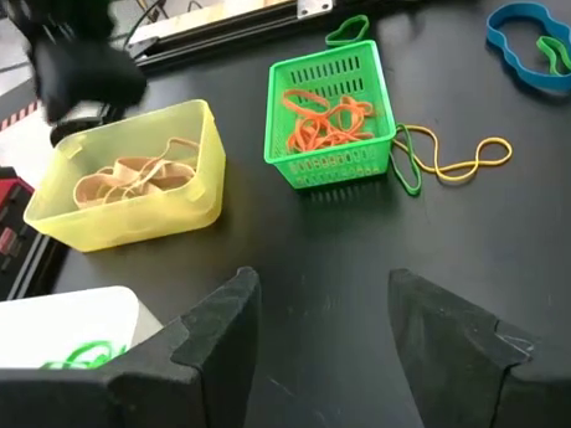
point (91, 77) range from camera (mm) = 253
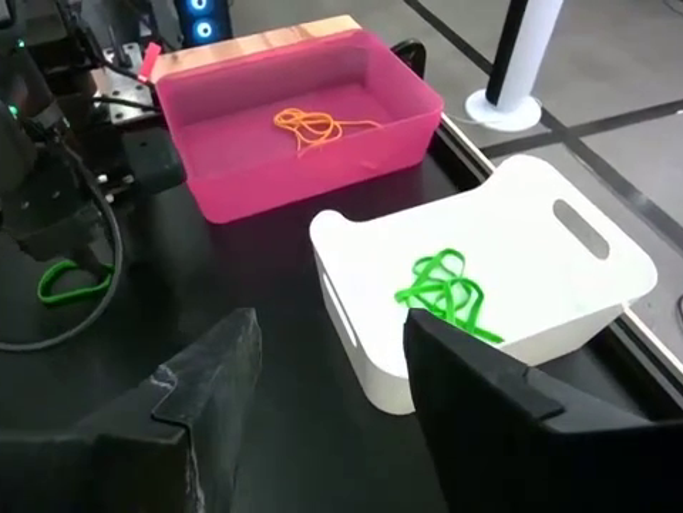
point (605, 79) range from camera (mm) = 2132
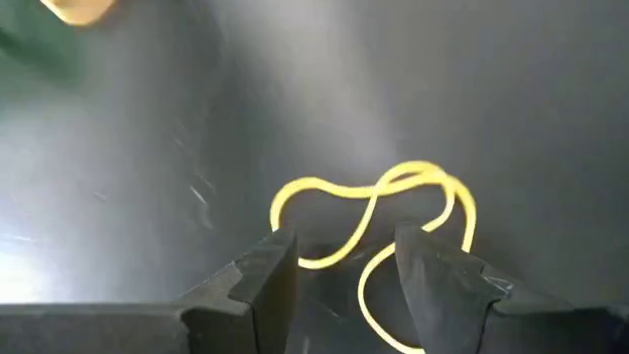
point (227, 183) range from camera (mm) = 148
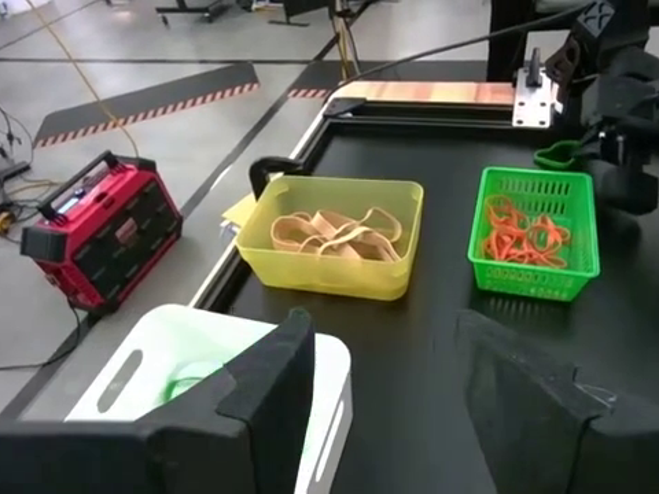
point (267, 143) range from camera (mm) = 2439
